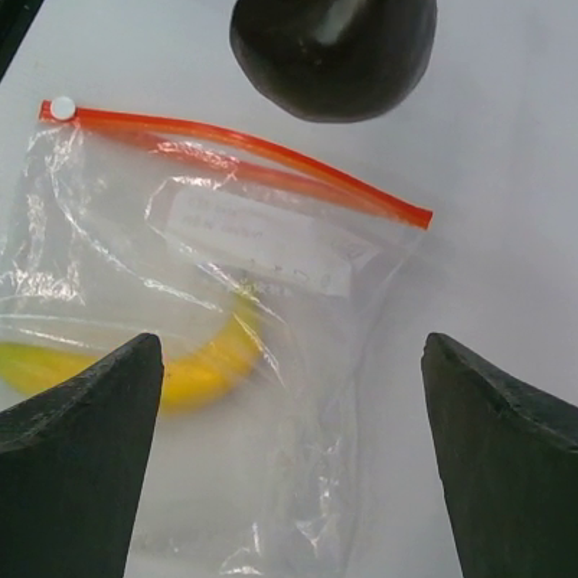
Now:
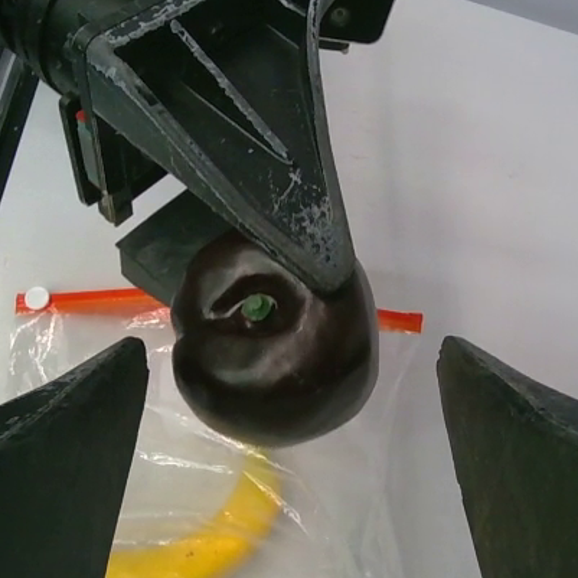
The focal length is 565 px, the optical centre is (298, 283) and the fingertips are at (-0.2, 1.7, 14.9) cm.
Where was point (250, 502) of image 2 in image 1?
[234, 341]
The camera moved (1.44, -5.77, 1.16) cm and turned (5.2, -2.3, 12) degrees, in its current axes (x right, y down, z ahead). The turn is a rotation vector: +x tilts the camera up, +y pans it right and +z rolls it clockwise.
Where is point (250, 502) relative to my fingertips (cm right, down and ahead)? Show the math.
Match in image 1: (234, 341)
Lens distortion: small
Without the rotation = (234, 341) rotated by (-5.2, 2.3, -12) degrees = (275, 403)
Parallax in y = 403 − 502 = -99 px
Pixels from centre = 403 − 283 = 120 px
Depth = (focal length × move down − pixels from centre × move ahead) / parallax = (565 × (-5.77) − 120 × 1.16) / (-99) = (-3260.05 − 139.2) / (-99) = -3399.25 / (-99) = 34.3 cm
Right of the camera = (x − centre x) × depth / focal length = (250 − 298) × 34.3 / 565 = -2.9 cm
Down from the camera = (y − centre y) × depth / focal length = (502 − 283) × 34.3 / 565 = 13.3 cm
From the fingertips = (right, down, depth) − fingertips = (-2.9, 13.3, 34.3) − (-0.2, 1.7, 14.9) = (-2.7, 11.6, 19.4) cm
Between the fingers? no
